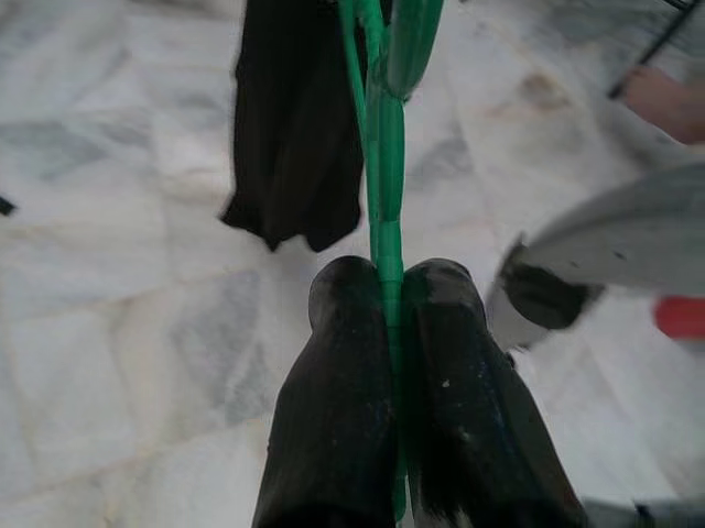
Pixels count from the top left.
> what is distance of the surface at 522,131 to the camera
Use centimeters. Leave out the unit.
93
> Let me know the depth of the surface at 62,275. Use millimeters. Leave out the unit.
747
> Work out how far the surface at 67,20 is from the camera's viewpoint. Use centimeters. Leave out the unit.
85
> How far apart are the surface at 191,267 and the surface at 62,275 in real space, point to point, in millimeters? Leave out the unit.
215
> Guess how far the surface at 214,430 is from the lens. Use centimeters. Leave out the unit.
71
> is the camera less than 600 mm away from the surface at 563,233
Yes
